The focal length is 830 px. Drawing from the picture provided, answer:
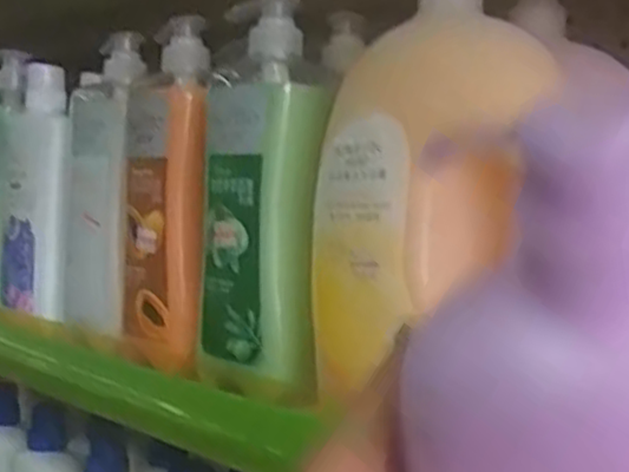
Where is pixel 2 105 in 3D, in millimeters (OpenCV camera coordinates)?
(-296, -124, 782)

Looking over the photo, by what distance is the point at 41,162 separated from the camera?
2.253 feet

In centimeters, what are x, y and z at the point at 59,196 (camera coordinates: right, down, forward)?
(-21.6, -3.4, 69.7)

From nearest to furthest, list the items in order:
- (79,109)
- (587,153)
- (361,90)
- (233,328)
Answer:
(587,153)
(361,90)
(233,328)
(79,109)

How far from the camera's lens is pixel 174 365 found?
56.9 centimetres

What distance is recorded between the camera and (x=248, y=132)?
20.66 inches

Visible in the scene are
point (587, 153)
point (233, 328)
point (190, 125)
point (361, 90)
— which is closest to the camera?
point (587, 153)

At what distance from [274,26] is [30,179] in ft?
0.879

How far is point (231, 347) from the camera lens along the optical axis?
513 mm

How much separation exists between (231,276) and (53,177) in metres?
0.253

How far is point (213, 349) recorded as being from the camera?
53.9cm

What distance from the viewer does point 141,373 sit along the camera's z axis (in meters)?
0.553

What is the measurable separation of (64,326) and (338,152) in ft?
1.110

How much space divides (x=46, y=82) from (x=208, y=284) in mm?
306

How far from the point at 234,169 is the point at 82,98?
226 millimetres

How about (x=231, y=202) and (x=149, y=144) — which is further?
(x=149, y=144)

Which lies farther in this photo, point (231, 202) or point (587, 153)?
point (231, 202)

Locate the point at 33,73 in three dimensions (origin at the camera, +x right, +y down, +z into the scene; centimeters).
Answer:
(-25.2, -14.5, 73.8)

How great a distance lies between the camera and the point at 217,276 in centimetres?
52.4

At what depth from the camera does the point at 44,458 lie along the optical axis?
0.722 metres

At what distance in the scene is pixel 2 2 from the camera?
82.5 centimetres

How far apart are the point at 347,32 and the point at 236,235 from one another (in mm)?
180

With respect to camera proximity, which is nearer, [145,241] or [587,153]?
[587,153]
